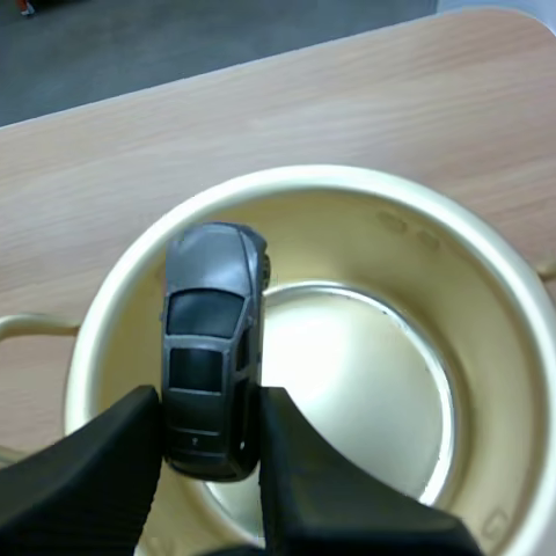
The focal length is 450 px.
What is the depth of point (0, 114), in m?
1.482
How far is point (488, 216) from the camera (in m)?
0.237
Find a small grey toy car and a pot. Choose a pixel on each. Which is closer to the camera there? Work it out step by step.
Small grey toy car: at (218, 266), depth ≈ 10.9 cm
Pot: at (416, 341), depth ≈ 20.5 cm
Comparison: 10.9 < 20.5
Closer: small grey toy car
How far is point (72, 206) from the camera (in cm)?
28.3
